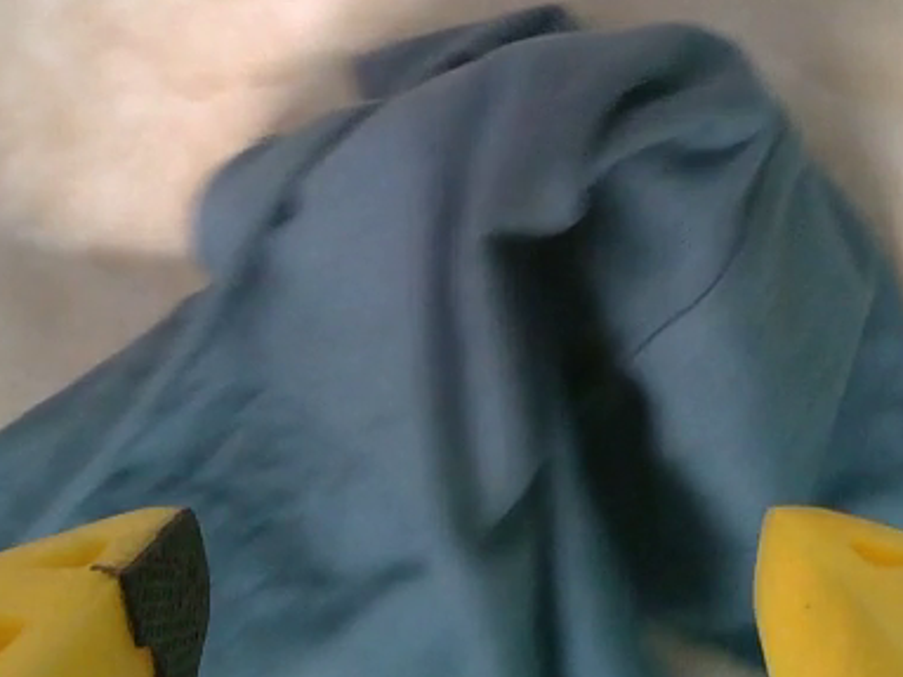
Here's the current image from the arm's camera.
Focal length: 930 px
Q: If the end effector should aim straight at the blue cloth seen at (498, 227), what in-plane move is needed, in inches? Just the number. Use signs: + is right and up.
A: (0.1, 0.6)
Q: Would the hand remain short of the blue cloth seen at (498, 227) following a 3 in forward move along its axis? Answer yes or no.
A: no
